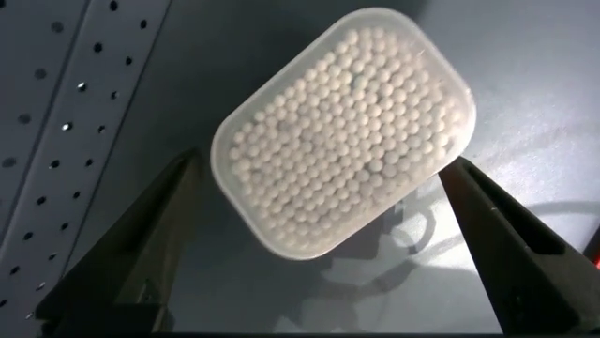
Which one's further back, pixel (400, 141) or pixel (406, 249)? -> pixel (406, 249)
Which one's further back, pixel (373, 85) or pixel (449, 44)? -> pixel (449, 44)
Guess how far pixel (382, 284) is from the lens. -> about 0.191 m
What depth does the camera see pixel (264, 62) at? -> about 0.205 m
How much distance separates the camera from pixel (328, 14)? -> about 0.200 m
